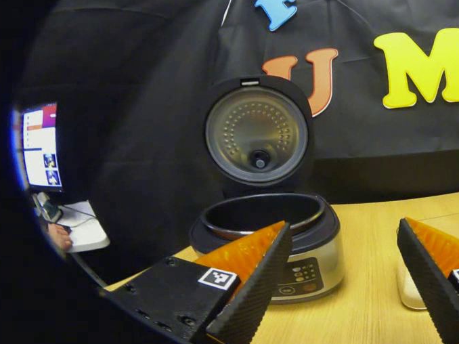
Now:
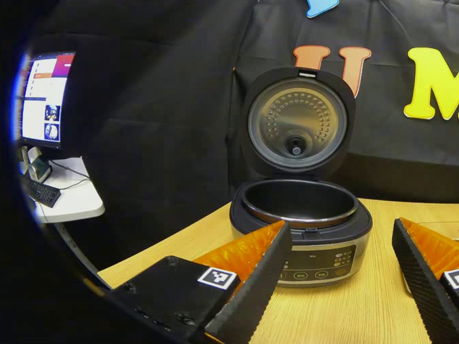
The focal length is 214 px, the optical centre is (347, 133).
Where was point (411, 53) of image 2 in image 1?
[377, 42]
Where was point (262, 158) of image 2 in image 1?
[229, 176]
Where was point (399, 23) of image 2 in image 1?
[360, 15]
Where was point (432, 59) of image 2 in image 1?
[401, 43]
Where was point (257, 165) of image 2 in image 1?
[229, 185]
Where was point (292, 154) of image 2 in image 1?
[258, 168]
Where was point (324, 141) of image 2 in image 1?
[288, 148]
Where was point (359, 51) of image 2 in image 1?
[325, 53]
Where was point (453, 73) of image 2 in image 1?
[426, 52]
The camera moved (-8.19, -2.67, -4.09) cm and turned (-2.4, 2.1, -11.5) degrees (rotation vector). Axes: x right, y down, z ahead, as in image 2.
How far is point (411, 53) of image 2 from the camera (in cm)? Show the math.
Same point in image 1: (377, 42)
Lens distortion: too large to triangulate
Estimated depth ≈ 69.0 cm
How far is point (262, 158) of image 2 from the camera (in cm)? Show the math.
Same point in image 1: (229, 176)
Lens distortion: too large to triangulate
Estimated depth ≈ 38.7 cm
